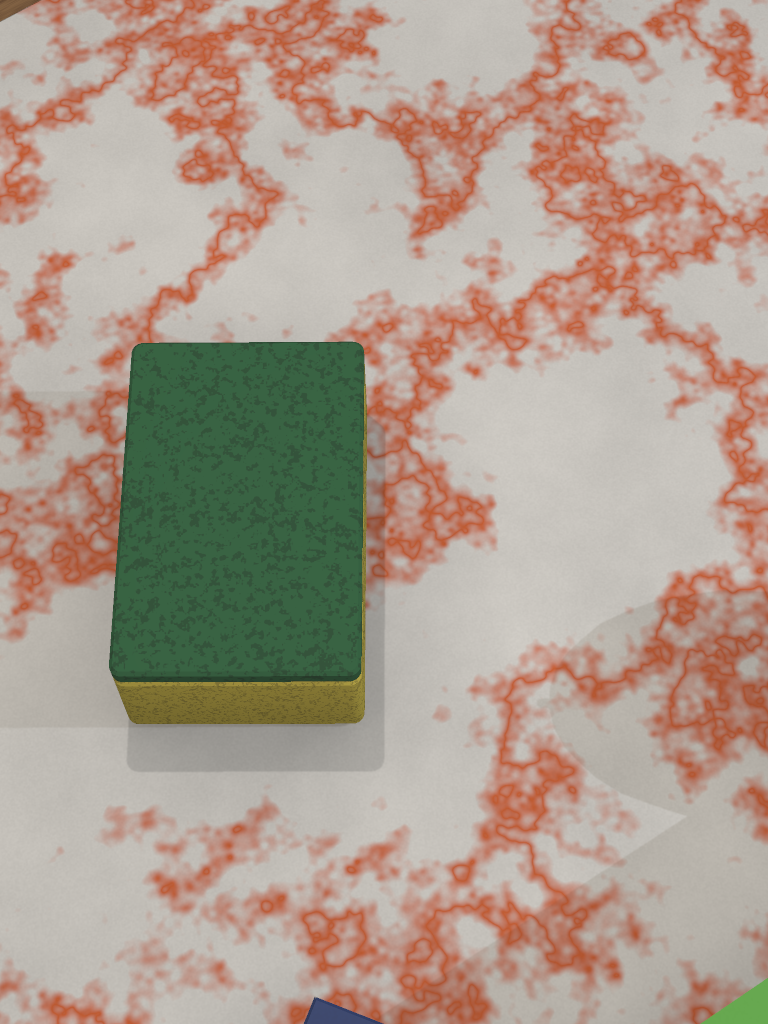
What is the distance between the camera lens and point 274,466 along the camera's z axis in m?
0.519

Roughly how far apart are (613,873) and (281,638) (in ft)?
0.360

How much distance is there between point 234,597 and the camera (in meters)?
0.502

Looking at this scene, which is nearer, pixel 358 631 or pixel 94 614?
pixel 358 631

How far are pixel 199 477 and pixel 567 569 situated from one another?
0.364 ft

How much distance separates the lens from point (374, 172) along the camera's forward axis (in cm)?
61.1

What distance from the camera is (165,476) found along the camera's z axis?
20.41 inches

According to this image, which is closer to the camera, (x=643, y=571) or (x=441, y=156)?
(x=643, y=571)

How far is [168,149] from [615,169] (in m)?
0.145

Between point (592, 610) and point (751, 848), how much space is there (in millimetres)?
80

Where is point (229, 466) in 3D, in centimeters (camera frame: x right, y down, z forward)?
(-4.3, -1.3, 52.0)

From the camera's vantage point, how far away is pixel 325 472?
0.518 m

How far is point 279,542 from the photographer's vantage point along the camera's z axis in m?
0.509

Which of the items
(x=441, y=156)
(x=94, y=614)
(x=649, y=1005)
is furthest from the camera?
(x=441, y=156)

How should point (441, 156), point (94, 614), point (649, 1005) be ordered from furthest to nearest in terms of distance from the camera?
point (441, 156) > point (94, 614) > point (649, 1005)

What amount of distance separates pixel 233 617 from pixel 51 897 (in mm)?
91

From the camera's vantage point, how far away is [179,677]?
0.494 m

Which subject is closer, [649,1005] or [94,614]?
[649,1005]

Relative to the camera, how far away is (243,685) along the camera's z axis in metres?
0.499

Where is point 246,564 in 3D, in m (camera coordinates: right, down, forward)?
(-0.037, 0.014, 0.506)

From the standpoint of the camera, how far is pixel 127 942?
0.501 meters

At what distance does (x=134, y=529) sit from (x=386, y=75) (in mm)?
202

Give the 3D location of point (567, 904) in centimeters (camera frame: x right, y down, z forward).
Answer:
(4.9, 10.5, 50.4)
